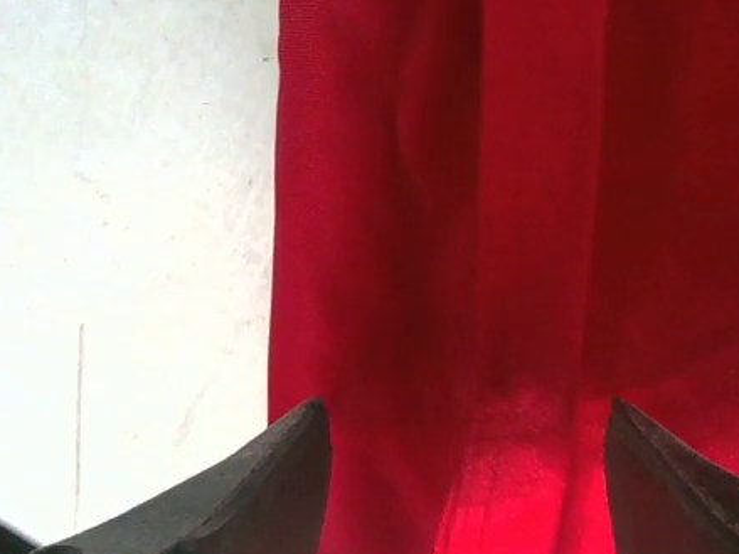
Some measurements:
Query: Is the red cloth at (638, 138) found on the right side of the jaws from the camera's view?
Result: Yes
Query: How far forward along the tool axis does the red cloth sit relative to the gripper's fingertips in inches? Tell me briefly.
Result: Approx. 1.6 in.
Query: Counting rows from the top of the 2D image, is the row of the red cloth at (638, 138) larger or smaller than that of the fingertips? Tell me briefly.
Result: The row number is smaller for the red cloth at (638, 138).
